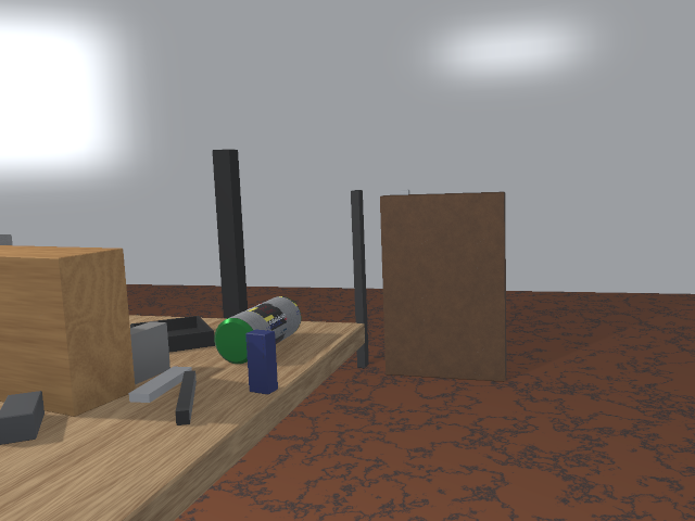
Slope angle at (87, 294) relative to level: 90°
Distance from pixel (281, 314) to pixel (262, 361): 6.7 inches
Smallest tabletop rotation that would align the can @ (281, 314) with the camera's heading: 19°
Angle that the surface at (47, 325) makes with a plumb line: 0°
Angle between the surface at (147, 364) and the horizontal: 90°
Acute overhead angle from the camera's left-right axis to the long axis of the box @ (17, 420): 70°
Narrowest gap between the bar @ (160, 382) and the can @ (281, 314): 1.7 inches
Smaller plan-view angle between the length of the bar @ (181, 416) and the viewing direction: 10°
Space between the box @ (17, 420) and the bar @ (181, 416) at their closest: 4.4 inches
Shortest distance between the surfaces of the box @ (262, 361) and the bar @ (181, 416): 2.1 inches
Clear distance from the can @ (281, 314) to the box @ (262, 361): 2.8 inches
